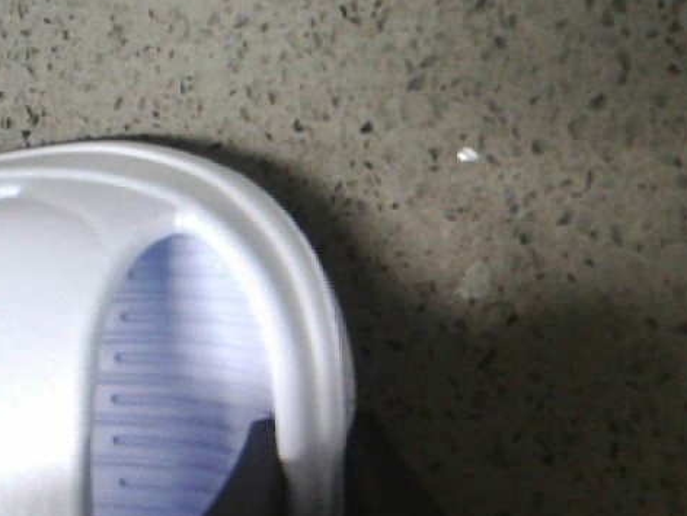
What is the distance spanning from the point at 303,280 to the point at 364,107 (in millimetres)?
40

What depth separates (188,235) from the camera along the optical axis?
0.127 meters

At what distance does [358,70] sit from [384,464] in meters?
0.074

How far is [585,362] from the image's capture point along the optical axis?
0.401ft

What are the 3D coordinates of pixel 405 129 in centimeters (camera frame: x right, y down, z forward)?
(1.1, -2.4, 13.2)

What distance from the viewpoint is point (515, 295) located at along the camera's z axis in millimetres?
126

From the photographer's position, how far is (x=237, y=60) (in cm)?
14.3

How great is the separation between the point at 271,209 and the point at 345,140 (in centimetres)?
2.3

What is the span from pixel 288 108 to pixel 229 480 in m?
0.076

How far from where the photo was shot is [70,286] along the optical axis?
125mm

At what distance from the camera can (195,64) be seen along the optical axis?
0.147m

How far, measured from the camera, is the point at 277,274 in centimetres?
11.2

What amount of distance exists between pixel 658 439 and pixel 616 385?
11 millimetres

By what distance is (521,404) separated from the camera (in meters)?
0.126

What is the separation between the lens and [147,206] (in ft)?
0.418

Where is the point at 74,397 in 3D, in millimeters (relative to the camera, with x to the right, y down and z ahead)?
(-45, 23, 117)

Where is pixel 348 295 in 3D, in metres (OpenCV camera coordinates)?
(0.001, 0.007, 0.136)

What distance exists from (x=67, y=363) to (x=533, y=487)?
0.273 ft
